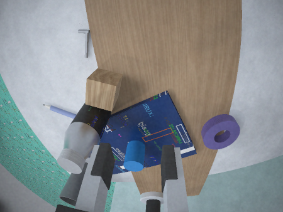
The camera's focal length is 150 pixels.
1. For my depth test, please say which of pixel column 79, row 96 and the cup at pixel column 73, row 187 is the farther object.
cup at pixel column 73, row 187
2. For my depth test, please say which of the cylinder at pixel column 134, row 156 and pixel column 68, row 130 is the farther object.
cylinder at pixel column 134, row 156
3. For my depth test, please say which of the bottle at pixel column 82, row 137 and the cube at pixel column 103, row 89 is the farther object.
cube
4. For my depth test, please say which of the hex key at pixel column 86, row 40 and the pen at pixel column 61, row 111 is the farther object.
pen
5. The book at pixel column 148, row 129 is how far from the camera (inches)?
9.5
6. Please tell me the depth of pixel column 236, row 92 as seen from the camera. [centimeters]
19.8
